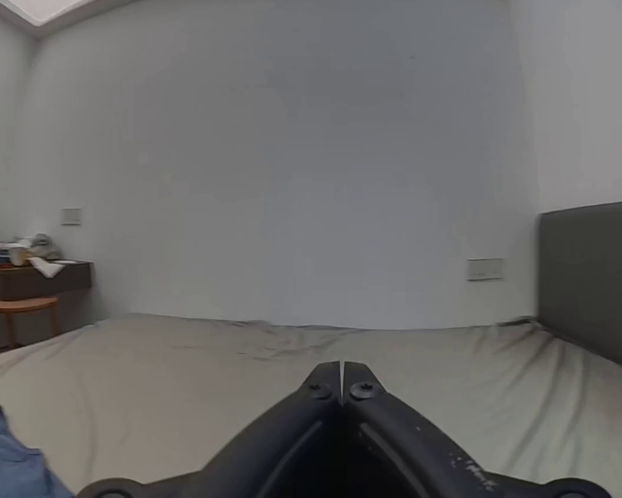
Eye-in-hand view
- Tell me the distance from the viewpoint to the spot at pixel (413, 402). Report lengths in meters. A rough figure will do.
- about 0.74 m
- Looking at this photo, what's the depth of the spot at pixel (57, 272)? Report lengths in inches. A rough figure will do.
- about 53 in
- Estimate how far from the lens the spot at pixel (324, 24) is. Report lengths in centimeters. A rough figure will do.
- about 139 cm
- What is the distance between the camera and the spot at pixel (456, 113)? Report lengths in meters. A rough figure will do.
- about 1.32 m
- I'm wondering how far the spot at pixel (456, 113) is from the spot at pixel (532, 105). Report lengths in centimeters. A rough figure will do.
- about 40 cm
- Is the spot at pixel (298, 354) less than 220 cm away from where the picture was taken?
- yes
